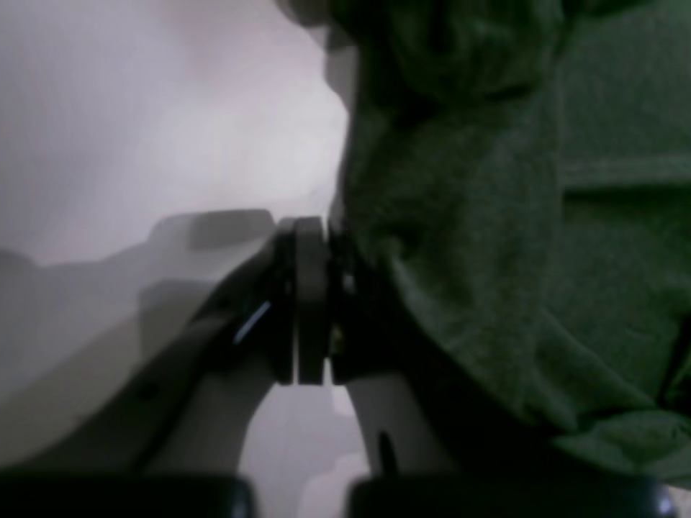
Question: depth check: the table near [90, 107] vs the spot at pixel [649, 166], which is farther
Answer: The spot at pixel [649, 166].

Question: Depth check: which is nearer the camera, the spot at pixel [218, 45] or the spot at pixel [627, 53]?
Answer: The spot at pixel [218, 45].

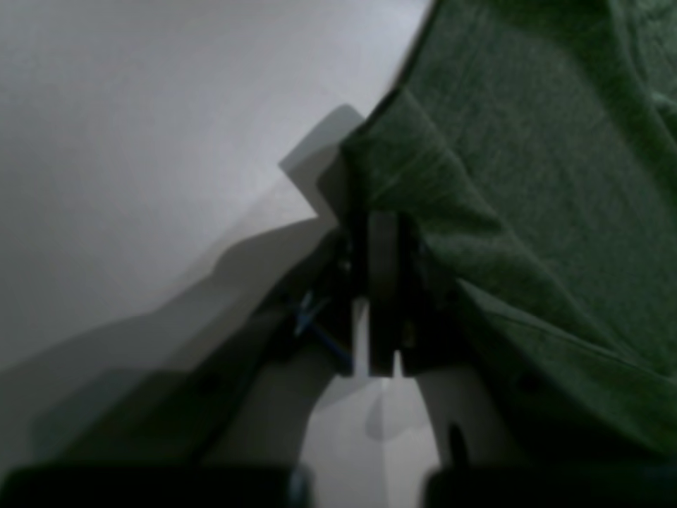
Question: depth check: the t-shirt near [584, 212] vs the spot at pixel [28, 428], which is farther
Answer: The t-shirt near [584, 212].

Question: Depth check: which is nearer the camera, the spot at pixel [541, 155] or the spot at pixel [212, 228]?
Answer: The spot at pixel [212, 228].

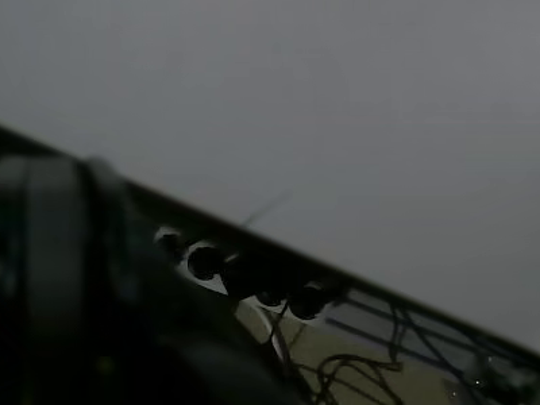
Question: depth check: the spot at pixel [389, 369] vs the spot at pixel [323, 166], which is farther
Answer: The spot at pixel [389, 369].

